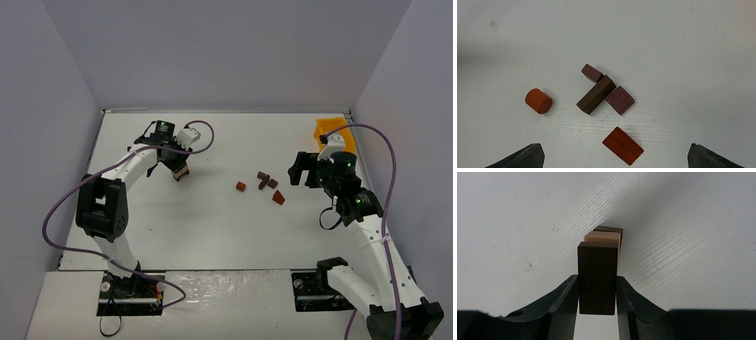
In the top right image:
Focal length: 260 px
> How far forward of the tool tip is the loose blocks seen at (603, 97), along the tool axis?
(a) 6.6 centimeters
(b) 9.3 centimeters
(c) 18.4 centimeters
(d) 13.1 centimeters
c
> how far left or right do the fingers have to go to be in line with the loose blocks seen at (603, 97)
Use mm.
left by 17 millimeters
